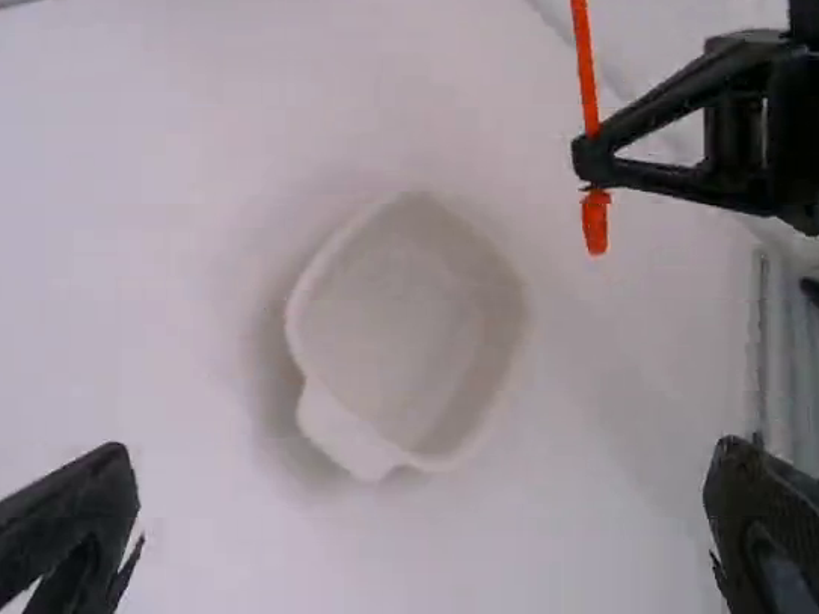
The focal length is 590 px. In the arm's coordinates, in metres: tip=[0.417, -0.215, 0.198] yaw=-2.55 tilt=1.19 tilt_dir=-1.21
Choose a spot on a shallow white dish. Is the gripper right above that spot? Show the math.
Shallow white dish: pixel (404, 313)
Spot straight below the gripper: below the image
Offset right in the image ≈ 0.116 m
Offset up in the image ≈ 0.196 m
Image right, in the arm's axes = (cos(yaw), sin(yaw)) = (cos(-2.55), sin(-2.55)) = (-0.830, -0.558)
Image up, in the arm's axes = (-sin(yaw), cos(yaw)) = (0.558, -0.830)
Move = offset right × image right + offset up × image up = 0.116 × (-0.830, -0.558) + 0.196 × (0.558, -0.830) = (0.013, -0.227) m
Goal = tip + move = (0.417, -0.215) + (0.013, -0.227) = (0.430, -0.442) m
Distance to move = √(0.013² + (-0.227)²) = 0.227 m
Lined up (within 0.02 m)? 0.227 ≥ 0.02, so no
